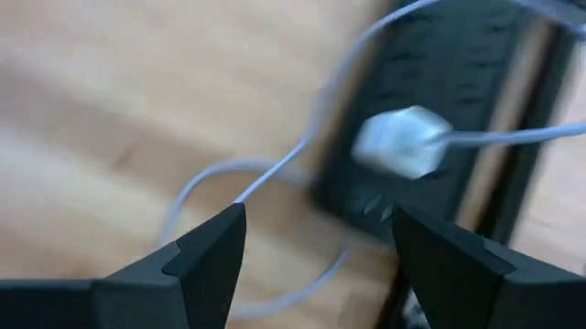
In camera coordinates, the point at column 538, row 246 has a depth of 10.0 in.
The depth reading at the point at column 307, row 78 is 9.1 in.
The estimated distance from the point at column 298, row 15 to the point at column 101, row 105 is 6.3 in.
